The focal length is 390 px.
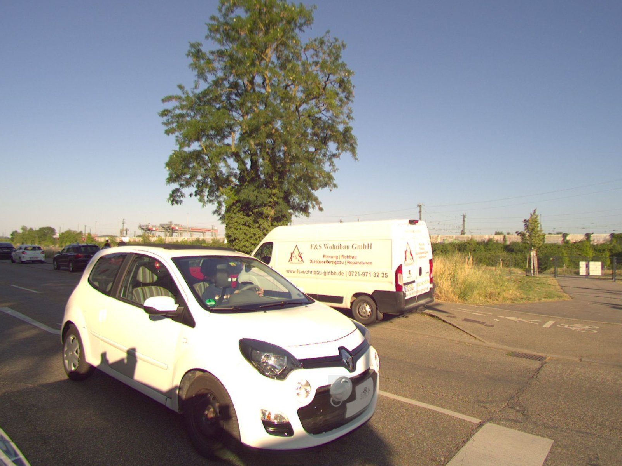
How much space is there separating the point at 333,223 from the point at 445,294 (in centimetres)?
522

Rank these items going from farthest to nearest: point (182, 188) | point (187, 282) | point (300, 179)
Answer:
point (300, 179)
point (182, 188)
point (187, 282)

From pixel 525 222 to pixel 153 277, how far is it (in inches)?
1428

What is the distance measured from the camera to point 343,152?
26072 millimetres

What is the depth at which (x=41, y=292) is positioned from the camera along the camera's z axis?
38.0ft

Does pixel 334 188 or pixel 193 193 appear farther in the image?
pixel 193 193

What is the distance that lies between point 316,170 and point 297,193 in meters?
2.51

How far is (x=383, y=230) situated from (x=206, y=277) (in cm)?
568

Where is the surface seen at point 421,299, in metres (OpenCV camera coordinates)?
(2.71, 1.59, 9.76)

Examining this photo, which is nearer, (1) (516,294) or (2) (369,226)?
(2) (369,226)

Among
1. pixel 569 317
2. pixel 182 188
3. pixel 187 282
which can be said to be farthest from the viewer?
pixel 182 188

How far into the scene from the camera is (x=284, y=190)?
69.3ft

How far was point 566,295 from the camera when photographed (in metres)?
16.8

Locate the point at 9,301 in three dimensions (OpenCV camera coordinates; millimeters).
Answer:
(-7694, 1700, 9532)

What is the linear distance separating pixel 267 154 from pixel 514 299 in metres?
13.2

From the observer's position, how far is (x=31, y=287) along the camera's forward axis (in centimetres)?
1348

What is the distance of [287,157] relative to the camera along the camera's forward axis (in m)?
21.3

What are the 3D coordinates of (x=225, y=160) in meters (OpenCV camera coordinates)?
(-5.64, -4.64, 25.20)

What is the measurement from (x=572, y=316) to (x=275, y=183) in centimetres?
1456

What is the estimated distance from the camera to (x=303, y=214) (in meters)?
25.9

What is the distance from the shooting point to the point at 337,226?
987 cm

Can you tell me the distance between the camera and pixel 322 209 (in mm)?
22158

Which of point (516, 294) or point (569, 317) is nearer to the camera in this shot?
point (569, 317)
